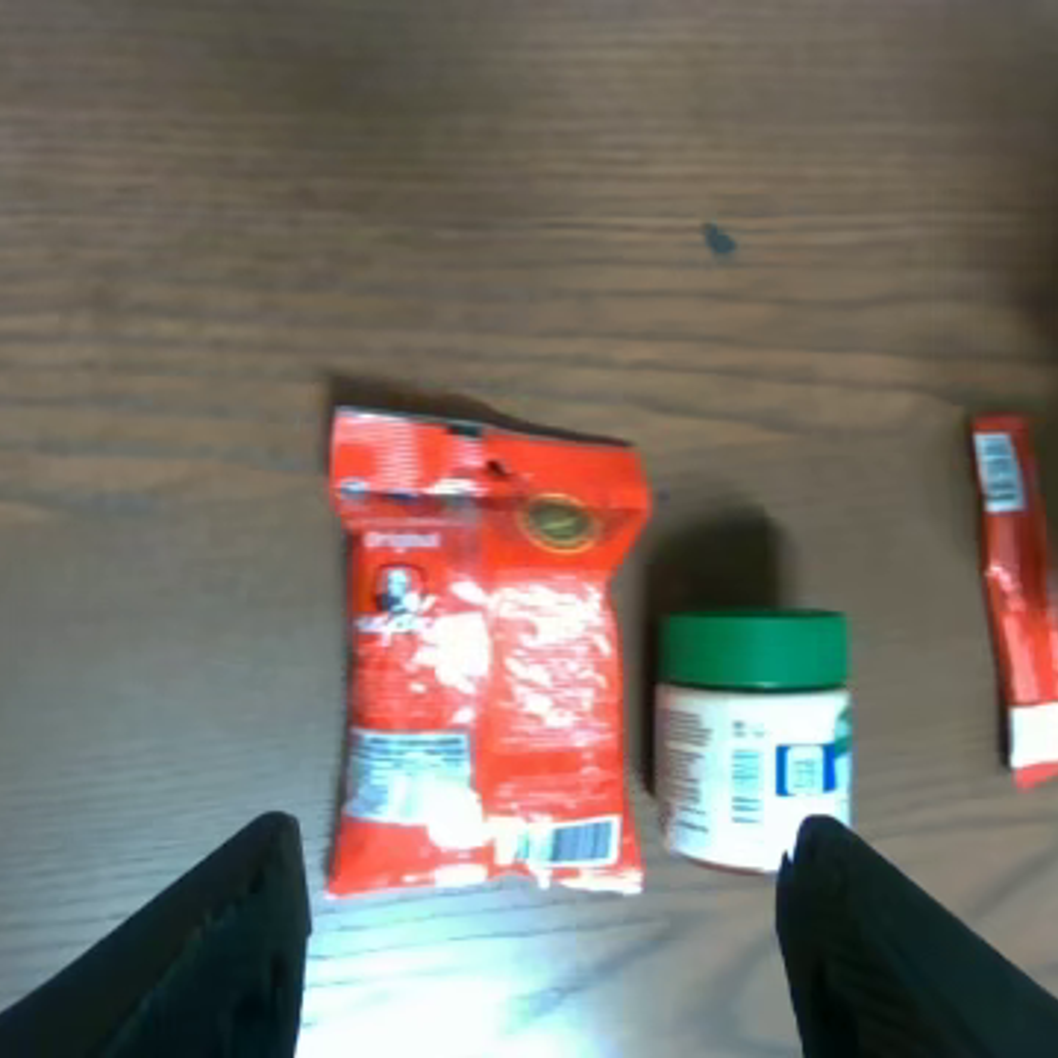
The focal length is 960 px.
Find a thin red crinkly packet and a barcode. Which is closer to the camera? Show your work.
Thin red crinkly packet: pixel (492, 515), depth: about 32.8 cm
Barcode: pixel (1003, 486), depth: about 40.5 cm
Compare the depths: 32.8 < 40.5
Closer: thin red crinkly packet
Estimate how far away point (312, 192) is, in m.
0.34
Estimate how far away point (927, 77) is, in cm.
40.6
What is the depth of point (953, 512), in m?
0.40
